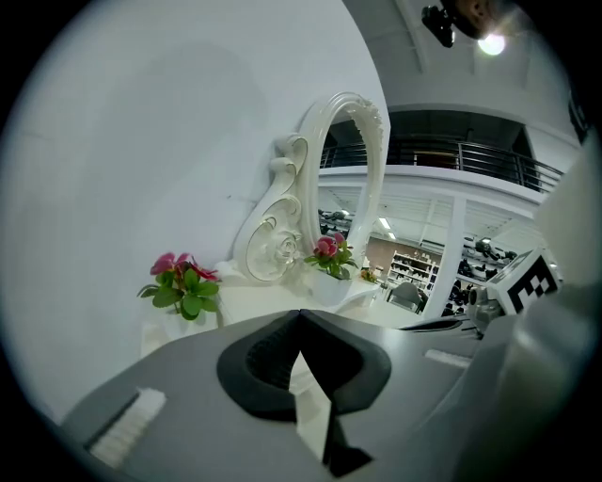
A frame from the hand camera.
Not the pixel distance, the real one: how far is the surface at (334, 301) from the surface at (357, 257)?
[A] 39.4cm
[B] 64.4cm
Answer: A
Depth reading at the surface at (341, 255)?
[A] 16.3cm
[B] 28.8cm
Answer: B
How far away does the surface at (334, 301) sit from the point where this was shot?
[A] 46.1cm
[B] 73.8cm
[C] 28.8cm
[D] 18.0cm
Answer: C
Compute the depth of the surface at (373, 144) in camera coordinates.
[A] 25.6cm
[B] 113.8cm
[C] 54.0cm
Answer: C
Please determine how far apart the surface at (409, 209) and the surface at (398, 238) are.
[A] 234.9cm
[B] 542.4cm
[C] 356.9cm
[D] 154.6cm
Answer: A
how much farther is the surface at (409, 209) compared to the surface at (357, 257)
[A] 158.8cm
[B] 251.8cm
[C] 100.1cm
Answer: B
Need the farther of the surface at (398, 238) and the surface at (300, 240) from the camera.
[A] the surface at (398, 238)
[B] the surface at (300, 240)
Answer: A
